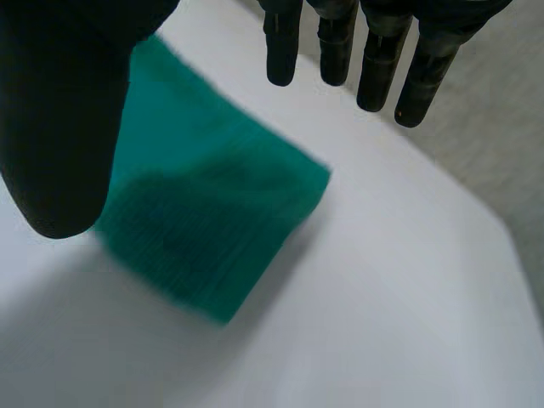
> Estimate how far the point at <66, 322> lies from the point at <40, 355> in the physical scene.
The distance separating the point at <40, 355> and the point at <66, 322> is roughly 14 millimetres.
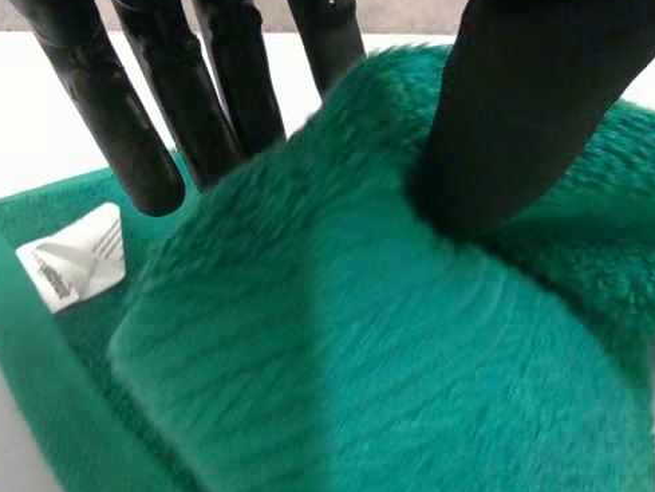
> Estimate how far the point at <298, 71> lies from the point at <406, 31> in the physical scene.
The distance separating the point at <406, 31> and the point at <298, 71> is roughly 280 millimetres.
